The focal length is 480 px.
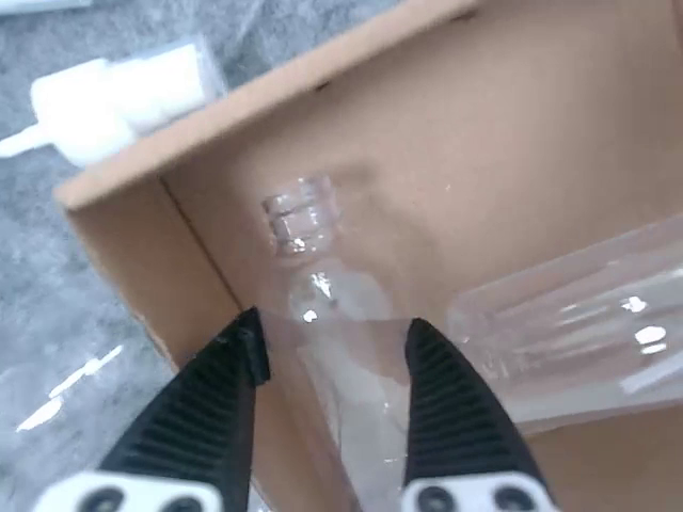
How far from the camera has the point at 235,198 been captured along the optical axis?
0.182m

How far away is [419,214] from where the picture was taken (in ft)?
0.638

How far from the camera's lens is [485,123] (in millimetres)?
183

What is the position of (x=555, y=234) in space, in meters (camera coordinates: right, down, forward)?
(0.087, -0.010, 0.205)

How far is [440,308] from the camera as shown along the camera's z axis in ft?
0.694

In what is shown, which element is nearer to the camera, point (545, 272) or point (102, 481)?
point (102, 481)

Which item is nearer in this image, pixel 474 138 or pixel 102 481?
pixel 102 481

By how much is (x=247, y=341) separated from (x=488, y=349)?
13.0cm

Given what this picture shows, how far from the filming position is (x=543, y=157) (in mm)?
191

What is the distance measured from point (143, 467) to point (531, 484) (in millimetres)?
64

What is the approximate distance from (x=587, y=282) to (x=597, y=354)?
0.109 ft

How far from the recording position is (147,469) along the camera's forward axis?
8.2cm

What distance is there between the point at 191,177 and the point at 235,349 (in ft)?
0.265

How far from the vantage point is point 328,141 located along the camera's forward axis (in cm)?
17.9

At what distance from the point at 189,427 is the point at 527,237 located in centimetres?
15.9

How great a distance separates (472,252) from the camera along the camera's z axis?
0.669ft

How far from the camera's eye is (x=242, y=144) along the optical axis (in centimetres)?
17.5

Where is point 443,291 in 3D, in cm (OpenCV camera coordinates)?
(4.0, 1.5, 20.9)

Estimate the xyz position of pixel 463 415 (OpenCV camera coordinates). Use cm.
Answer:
(2.3, 3.2, 9.7)

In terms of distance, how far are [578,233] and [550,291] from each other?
28 millimetres

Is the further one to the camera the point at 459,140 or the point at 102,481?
the point at 459,140
